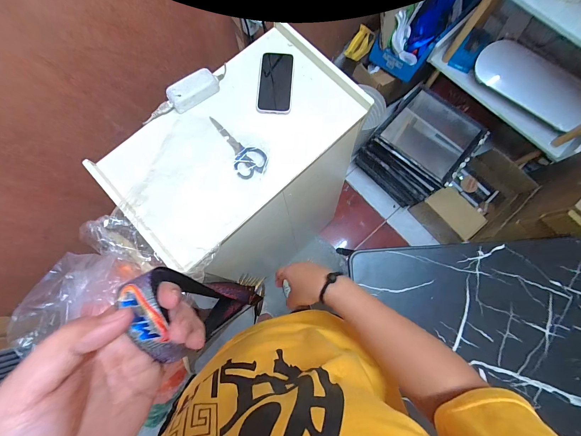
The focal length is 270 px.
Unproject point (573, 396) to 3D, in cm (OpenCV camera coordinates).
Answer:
(57.5, 36.3, 55.5)

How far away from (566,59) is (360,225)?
3.413ft

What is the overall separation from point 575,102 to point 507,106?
0.289 metres

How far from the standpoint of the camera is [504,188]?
116.0 cm

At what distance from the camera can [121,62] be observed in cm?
61.6

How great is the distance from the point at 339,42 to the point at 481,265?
3.580 ft

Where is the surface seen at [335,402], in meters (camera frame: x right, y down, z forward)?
(0.033, 0.136, 0.201)

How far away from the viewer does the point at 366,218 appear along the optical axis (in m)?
1.367

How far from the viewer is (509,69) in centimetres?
131.2

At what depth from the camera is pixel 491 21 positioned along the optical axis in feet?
3.469

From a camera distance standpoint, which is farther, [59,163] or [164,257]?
[59,163]

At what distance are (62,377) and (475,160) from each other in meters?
1.472

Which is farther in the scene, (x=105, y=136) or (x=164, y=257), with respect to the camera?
(x=105, y=136)

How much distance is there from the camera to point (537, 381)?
0.562m

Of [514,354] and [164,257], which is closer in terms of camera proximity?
[164,257]

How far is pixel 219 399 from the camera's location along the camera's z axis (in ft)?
0.895

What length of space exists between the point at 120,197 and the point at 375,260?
54.3cm

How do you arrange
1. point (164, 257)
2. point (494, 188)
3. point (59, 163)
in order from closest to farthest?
point (164, 257), point (59, 163), point (494, 188)

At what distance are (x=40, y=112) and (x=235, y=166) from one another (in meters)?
0.432

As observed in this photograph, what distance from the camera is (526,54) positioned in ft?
4.011

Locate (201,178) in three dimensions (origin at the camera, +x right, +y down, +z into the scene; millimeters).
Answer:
(-179, -79, 546)

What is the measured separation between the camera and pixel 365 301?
0.378 meters

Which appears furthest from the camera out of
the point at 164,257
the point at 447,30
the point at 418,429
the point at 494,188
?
the point at 494,188
